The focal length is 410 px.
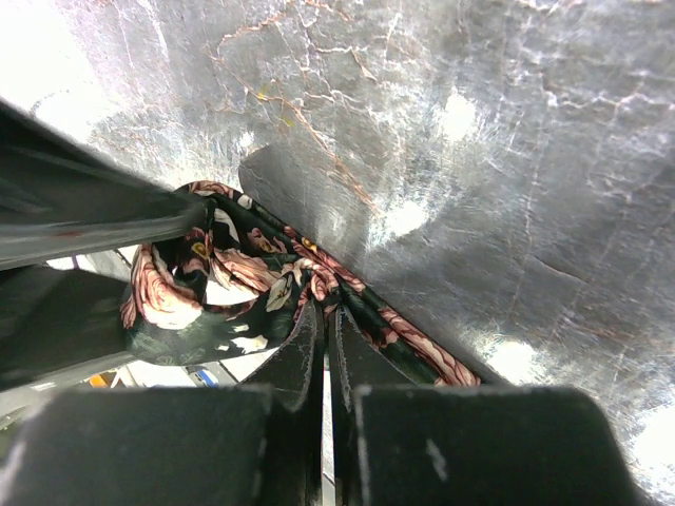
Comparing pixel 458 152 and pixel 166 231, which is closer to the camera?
pixel 458 152

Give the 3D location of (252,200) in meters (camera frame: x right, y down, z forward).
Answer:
(-0.031, -0.020, 0.156)

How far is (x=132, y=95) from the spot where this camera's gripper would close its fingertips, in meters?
0.14

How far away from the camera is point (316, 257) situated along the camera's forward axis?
0.14 m

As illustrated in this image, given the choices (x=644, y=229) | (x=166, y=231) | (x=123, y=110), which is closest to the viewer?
(x=644, y=229)

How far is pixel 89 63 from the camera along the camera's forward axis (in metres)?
0.20

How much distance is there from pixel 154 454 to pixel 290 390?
43 mm

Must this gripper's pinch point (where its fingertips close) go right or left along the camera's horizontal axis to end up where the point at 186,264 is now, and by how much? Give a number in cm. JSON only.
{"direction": "left", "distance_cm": 4.6}

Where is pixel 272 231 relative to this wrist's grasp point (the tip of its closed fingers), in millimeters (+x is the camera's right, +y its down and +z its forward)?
(-21, -29, 1)

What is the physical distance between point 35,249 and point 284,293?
0.229 feet

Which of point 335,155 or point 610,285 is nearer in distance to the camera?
point 610,285

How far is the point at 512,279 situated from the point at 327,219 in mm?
60

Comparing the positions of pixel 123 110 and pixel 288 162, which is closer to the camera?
pixel 288 162

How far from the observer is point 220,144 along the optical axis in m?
0.15

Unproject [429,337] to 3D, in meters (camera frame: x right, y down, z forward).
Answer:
(0.029, 0.026, 0.129)

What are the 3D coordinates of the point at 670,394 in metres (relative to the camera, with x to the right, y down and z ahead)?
(0.069, 0.029, 0.084)

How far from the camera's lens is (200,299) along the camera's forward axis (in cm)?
12.7

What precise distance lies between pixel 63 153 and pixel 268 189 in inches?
2.48

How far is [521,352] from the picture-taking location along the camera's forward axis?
10.6 centimetres

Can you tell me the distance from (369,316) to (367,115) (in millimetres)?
64

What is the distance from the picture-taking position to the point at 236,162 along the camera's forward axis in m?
0.15

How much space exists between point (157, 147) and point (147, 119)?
0.01 m

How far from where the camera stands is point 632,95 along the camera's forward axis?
6.3 centimetres

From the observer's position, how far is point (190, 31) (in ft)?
0.43

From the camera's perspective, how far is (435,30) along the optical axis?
0.08 m

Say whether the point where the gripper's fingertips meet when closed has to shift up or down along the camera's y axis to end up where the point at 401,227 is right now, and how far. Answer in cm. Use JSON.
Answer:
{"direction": "up", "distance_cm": 2.8}

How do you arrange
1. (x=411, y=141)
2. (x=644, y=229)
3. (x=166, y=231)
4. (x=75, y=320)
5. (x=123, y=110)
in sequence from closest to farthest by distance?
(x=644, y=229), (x=411, y=141), (x=166, y=231), (x=75, y=320), (x=123, y=110)
